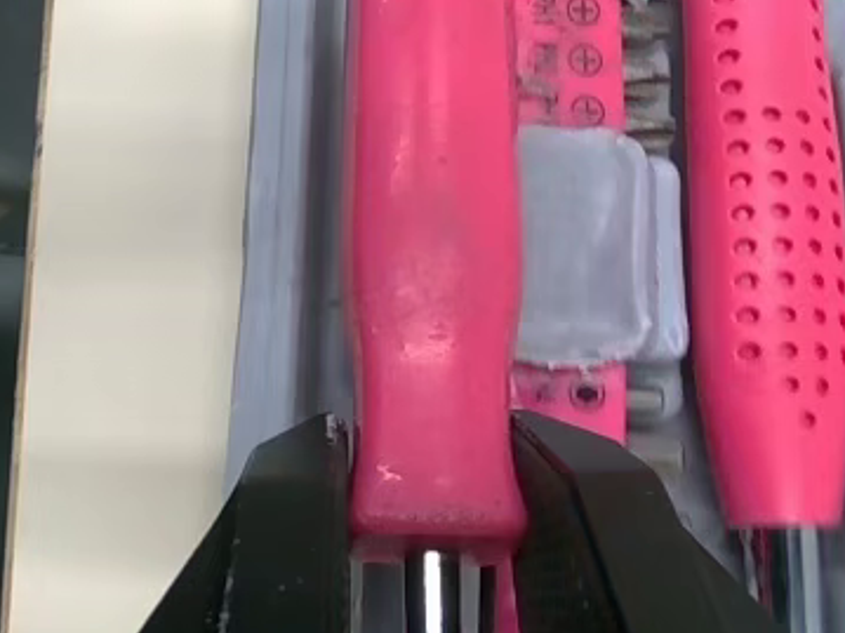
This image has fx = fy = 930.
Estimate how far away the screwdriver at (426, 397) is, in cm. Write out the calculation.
True size: about 1.5 cm
Edge pixels: (358, 398), (506, 396)
Apparent size = sqrt((506 - 358)^2 + (398 - 396)^2) = 148 px
Distance from the camera = focal length * true size / apparent size = 930 * 1.5 / 148 = 9.4 cm
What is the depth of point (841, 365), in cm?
11.8
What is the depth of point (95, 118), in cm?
14.3
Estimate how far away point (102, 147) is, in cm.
14.2
